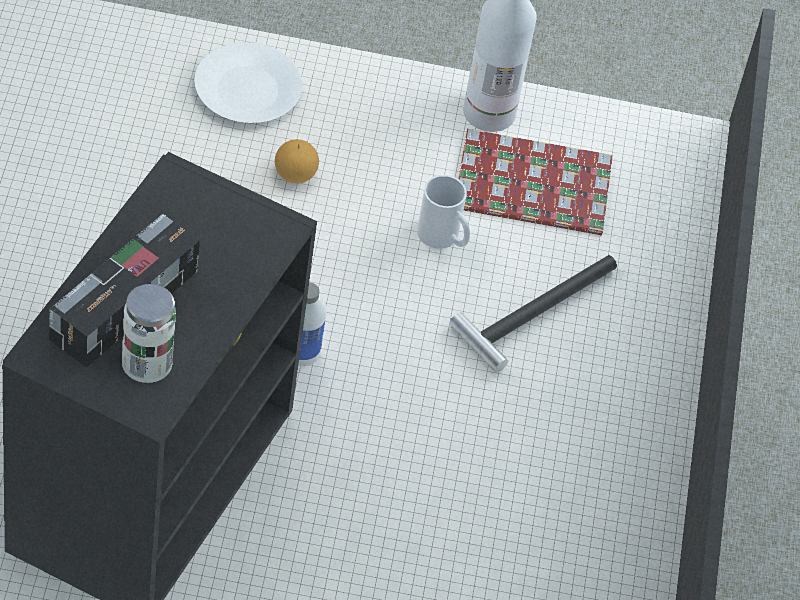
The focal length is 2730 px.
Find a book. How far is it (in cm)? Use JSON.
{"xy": [535, 181], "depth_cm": 440.8}
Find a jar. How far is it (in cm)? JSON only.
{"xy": [148, 333], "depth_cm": 345.1}
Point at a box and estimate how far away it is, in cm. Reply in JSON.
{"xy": [111, 284], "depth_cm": 354.7}
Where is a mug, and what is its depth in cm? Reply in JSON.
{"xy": [443, 213], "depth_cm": 424.5}
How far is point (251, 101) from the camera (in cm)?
445.6
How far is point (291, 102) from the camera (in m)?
4.45
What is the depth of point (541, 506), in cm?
403.5
